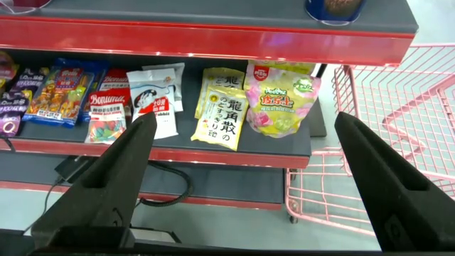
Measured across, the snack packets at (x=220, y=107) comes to 12 cm.
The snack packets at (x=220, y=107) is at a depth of 68 cm.
